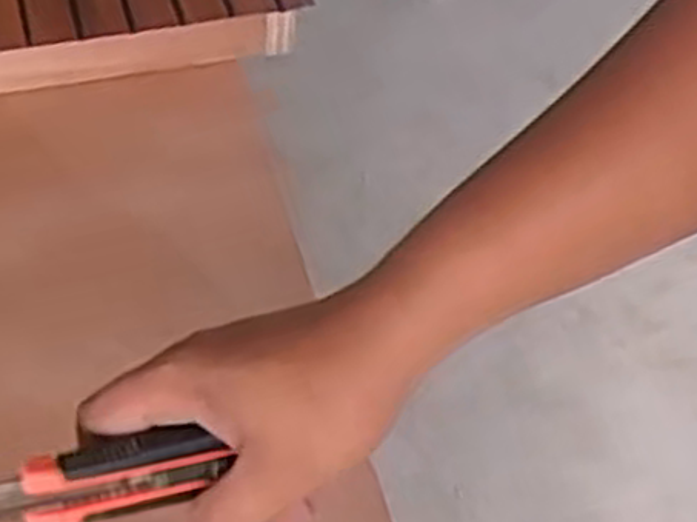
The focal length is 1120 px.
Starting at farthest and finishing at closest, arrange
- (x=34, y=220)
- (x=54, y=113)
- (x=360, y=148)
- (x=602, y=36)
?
(x=602, y=36), (x=360, y=148), (x=54, y=113), (x=34, y=220)

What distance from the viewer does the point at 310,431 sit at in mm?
407

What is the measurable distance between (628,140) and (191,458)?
0.655ft

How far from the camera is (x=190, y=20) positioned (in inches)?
26.49

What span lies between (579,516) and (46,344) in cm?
114.0

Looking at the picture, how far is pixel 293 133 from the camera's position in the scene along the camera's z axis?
217.7 cm

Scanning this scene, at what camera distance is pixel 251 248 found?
58.8cm

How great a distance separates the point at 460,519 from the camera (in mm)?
1497

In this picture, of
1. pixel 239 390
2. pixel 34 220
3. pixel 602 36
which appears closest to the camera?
pixel 239 390

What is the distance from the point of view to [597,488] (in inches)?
61.69

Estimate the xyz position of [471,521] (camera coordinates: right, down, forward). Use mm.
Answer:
(166, 350, 1501)

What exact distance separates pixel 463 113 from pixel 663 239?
195.5 centimetres

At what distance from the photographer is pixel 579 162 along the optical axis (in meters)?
0.407

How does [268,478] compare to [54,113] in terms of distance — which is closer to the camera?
[268,478]

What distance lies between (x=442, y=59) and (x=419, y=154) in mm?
231

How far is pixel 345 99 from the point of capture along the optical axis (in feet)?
7.378

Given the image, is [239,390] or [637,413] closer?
[239,390]

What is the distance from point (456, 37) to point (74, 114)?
180.1 centimetres

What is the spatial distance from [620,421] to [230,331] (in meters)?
1.278

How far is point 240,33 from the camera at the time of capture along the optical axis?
0.687 m

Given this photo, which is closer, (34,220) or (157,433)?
(157,433)

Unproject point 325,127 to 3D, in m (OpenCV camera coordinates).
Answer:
(-0.046, -0.261, 2.210)

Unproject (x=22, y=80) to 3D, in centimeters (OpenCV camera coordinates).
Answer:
(-19.8, -10.9, 67.5)
